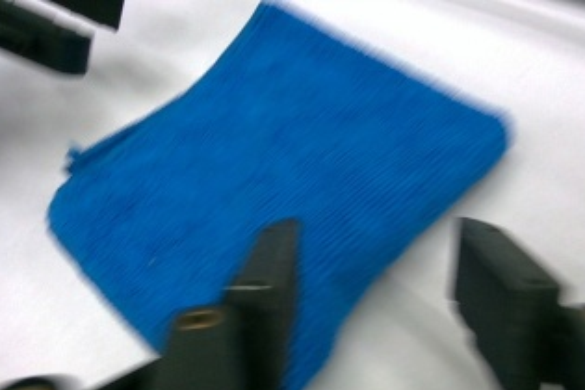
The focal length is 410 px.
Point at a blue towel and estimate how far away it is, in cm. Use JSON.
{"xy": [307, 134], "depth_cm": 18.1}
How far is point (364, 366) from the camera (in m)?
0.133
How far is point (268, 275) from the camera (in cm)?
7.6
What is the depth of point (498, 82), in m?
0.187
